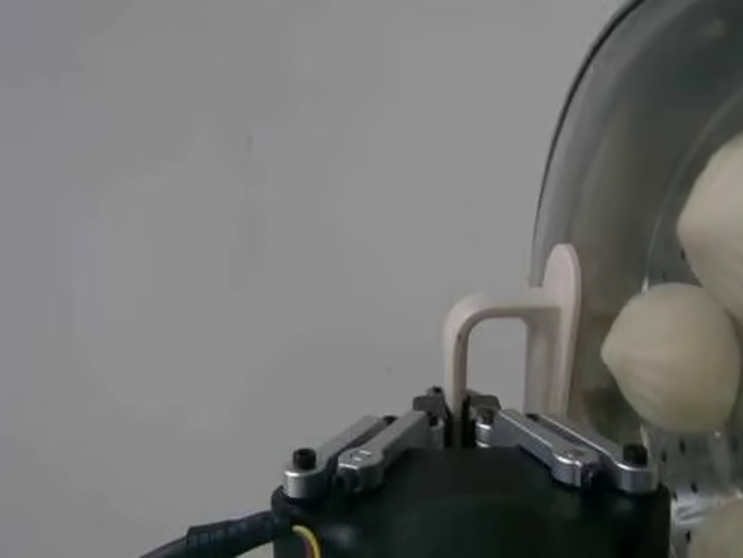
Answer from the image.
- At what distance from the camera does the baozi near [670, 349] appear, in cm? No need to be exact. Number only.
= 24
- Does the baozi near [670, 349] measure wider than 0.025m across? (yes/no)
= Yes
